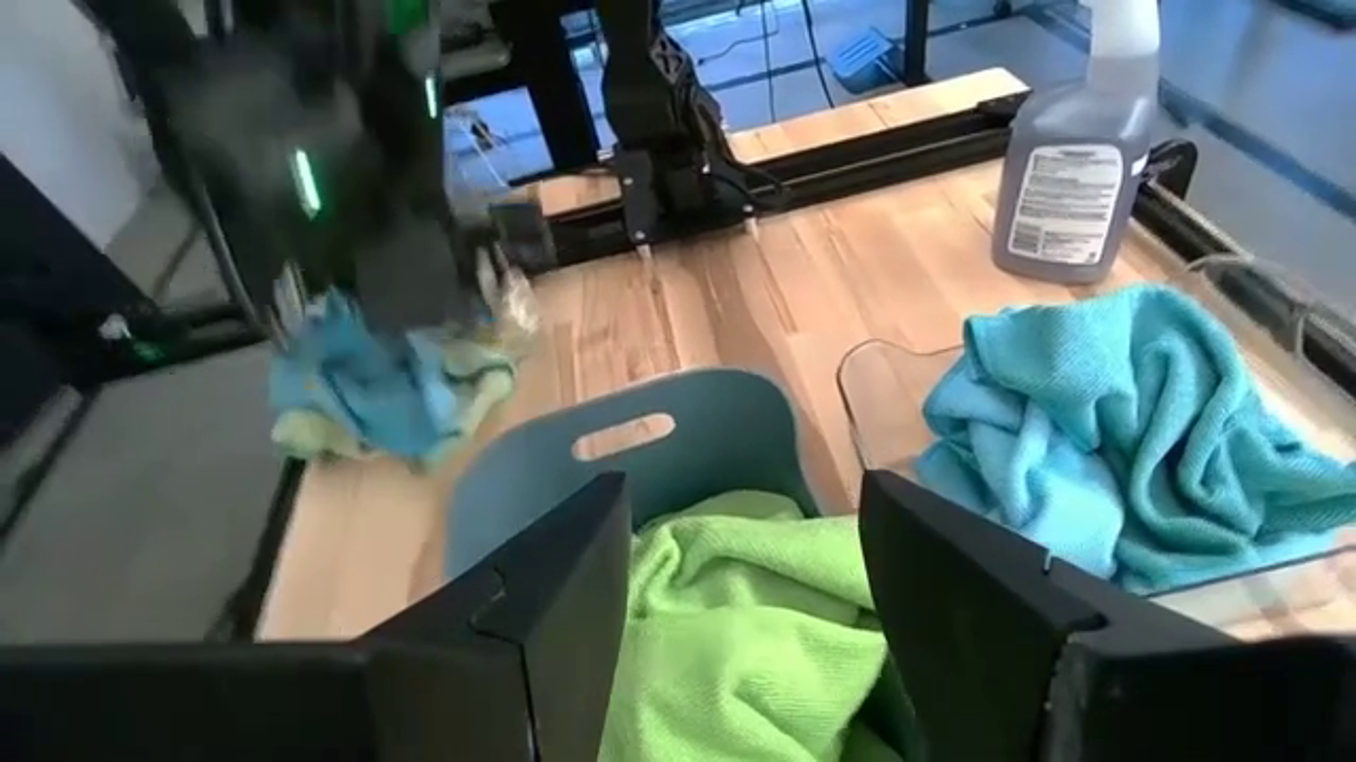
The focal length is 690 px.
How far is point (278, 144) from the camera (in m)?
0.269
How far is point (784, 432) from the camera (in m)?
0.370
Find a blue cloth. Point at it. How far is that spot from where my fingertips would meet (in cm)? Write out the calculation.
Where the fingertips would meet: pixel (757, 497), depth ≈ 10.9 cm
Blue cloth: pixel (361, 377), depth ≈ 52.3 cm
Ahead = object depth - fingertip depth = 52.3 - 10.9 = 41.4 cm
Right of the fingertips ≈ -26.3 cm
Down from the fingertips ≈ -2.0 cm
Straight-line distance = sqrt(ahead^2 + right^2 + down^2) = sqrt(41.4^2 + (-26.3)^2 + (-2.0)^2) = 49.1 cm
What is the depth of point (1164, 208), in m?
0.574
